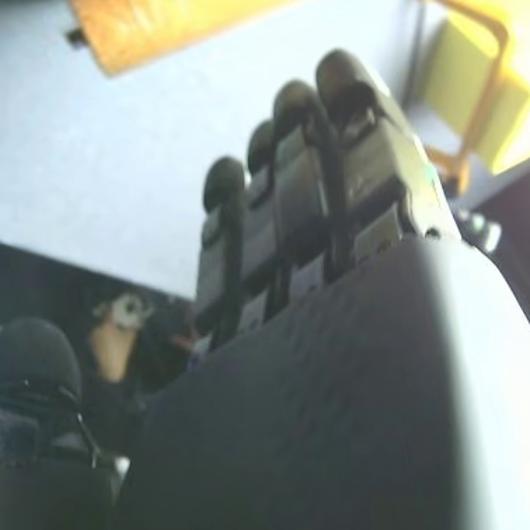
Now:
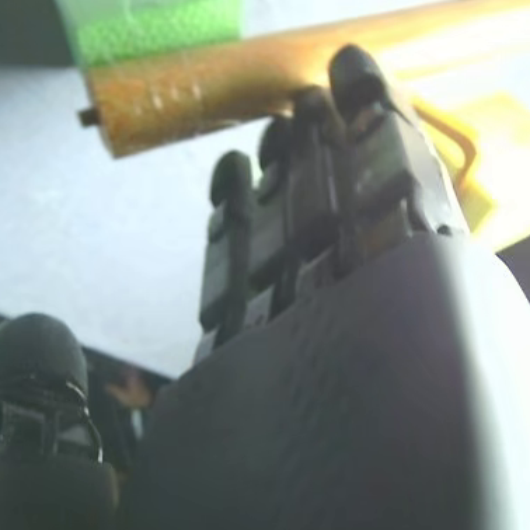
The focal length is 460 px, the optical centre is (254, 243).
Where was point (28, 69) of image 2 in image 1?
[24, 2]
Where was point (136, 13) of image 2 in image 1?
out of view
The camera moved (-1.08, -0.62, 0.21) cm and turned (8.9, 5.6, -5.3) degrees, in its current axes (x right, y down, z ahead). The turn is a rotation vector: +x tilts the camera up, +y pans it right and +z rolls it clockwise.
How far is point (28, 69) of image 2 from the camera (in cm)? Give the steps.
Same point in image 1: (24, 2)
Lens distortion: small
Corrected for the turn = (24, 2) rotated by (-8.9, -5.6, 5.3) degrees = (4, 56)
Disparity in x = 4 - 28 = -24 px
Pixels from centre = 4 - 254 = -250 px
Depth = (focal length × move right - pixels from centre × move ahead) / disparity = (460 × (-1.08) - (-250) × 0.21) / (-24) = (-496.8 - (-52.5)) / (-24) = -444.3 / (-24) = 18.5 cm
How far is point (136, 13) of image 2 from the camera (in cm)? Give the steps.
Same point in image 1: out of view, so can't triangulate
Estimated depth ≈ 12.0 cm
